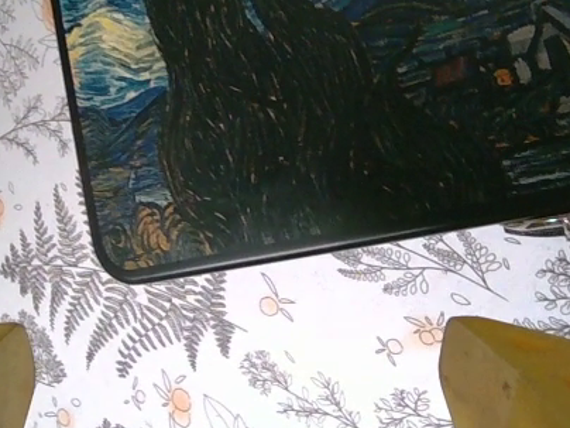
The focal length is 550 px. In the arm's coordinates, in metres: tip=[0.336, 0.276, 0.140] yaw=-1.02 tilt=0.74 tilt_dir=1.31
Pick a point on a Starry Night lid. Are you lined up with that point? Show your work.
Starry Night lid: at (340, 10)
Spot straight below the gripper: (415, 252)
Offset right in the picture ≈ 0.007 m (measured in the arm's xy plane; from this camera angle, the point appears left of the landing spot)
Offset up in the picture ≈ 0.066 m
Picture right, in the arm's axes = (cos(yaw), sin(yaw)) = (cos(-1.02), sin(-1.02)) = (0.523, -0.852)
Picture up, in the arm's axes = (-sin(yaw), cos(yaw)) = (0.852, 0.523)
Move = offset right × picture right + offset up × picture up = 0.007 × (0.523, -0.852) + 0.066 × (0.852, 0.523) = (0.060, 0.029) m
New position = tip + move = (0.336, 0.276) + (0.060, 0.029) = (0.396, 0.305) m
Distance to move = √(0.060² + 0.029²) = 0.067 m
Lined up (within 0.02 m)? 0.067 ≥ 0.02, so no
